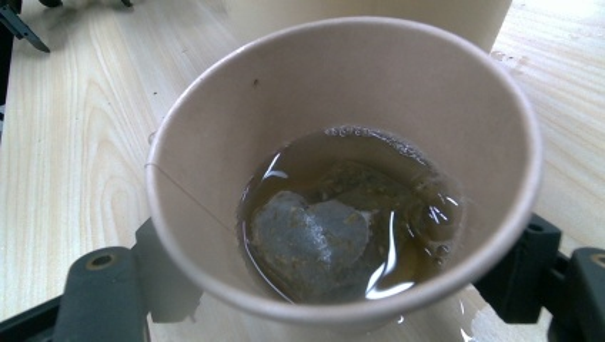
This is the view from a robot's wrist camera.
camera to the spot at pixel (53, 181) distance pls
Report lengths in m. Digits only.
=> 0.189
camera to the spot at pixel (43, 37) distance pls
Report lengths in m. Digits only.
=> 0.330
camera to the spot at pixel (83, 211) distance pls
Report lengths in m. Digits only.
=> 0.170
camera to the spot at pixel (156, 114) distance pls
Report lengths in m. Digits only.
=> 0.209
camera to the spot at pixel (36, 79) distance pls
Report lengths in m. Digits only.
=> 0.276
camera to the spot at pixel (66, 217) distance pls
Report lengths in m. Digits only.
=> 0.170
